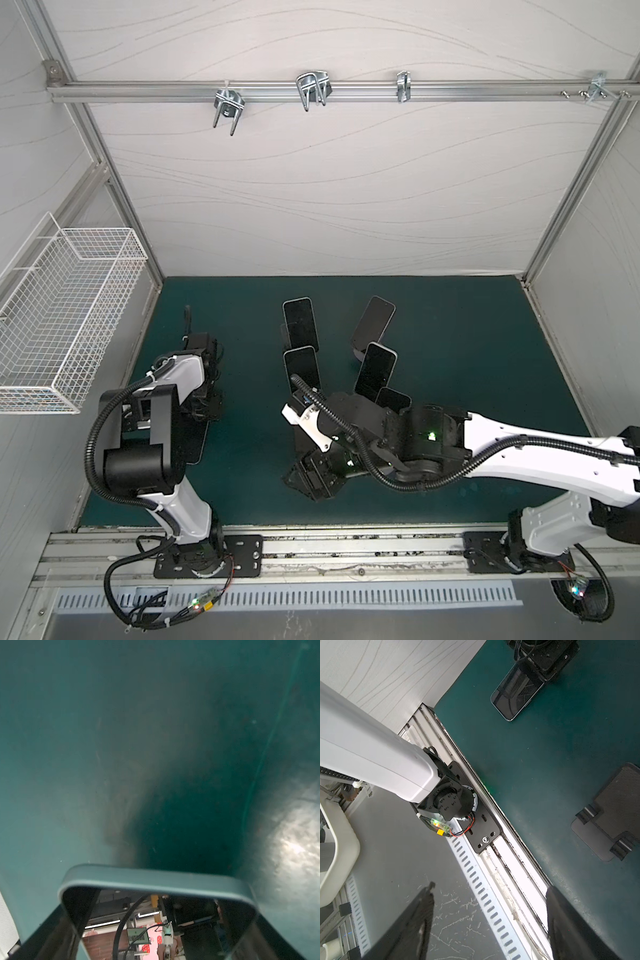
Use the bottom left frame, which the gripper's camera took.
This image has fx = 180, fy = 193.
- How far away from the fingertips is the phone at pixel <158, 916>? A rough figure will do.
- Around 1 centimetre to the phone at pixel <158, 916>.
